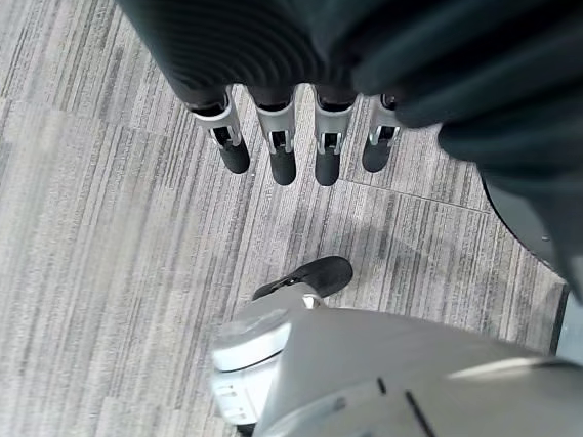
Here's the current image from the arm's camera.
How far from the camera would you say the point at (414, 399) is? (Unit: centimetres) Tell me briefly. Looking through the camera, the point at (414, 399) is about 10.3 centimetres away.
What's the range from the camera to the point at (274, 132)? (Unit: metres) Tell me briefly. Measured from the camera, the point at (274, 132) is 0.155 metres away.
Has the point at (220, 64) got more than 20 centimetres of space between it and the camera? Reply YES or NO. NO
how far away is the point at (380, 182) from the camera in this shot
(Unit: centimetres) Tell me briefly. From the viewpoint of this photo, the point at (380, 182) is 60.6 centimetres away.
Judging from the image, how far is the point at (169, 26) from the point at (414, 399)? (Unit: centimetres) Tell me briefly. The distance from the point at (169, 26) to the point at (414, 399) is 12.3 centimetres.
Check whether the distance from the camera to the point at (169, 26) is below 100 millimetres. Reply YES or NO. YES
